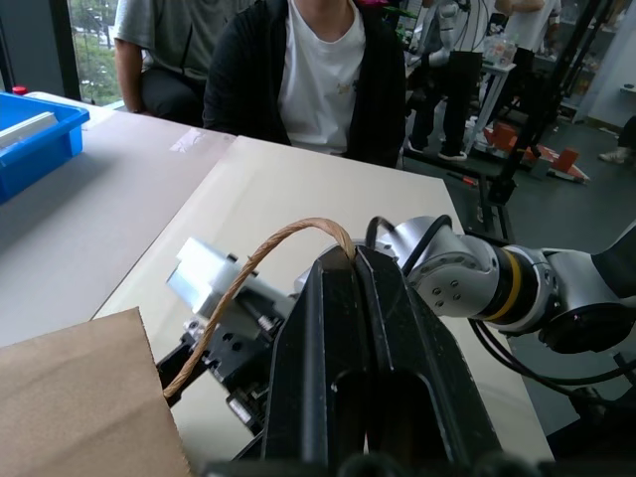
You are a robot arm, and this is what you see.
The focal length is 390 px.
1. Does the spot at pixel <73, 327> fall at a range of less than 8 centimetres from the camera?
no
2. How far is the spot at pixel <244, 204> located from the spot at pixel <73, 327>, in centimetres? A rough figure will do.
38 centimetres
3. Estimate the distance between the camera and the spot at pixel <244, 204>. I need it in centimetres. A rough figure will do.
53 centimetres
4. camera to the spot at pixel <179, 139> distance pls
I need it in centimetres. A rough figure will do.
67 centimetres
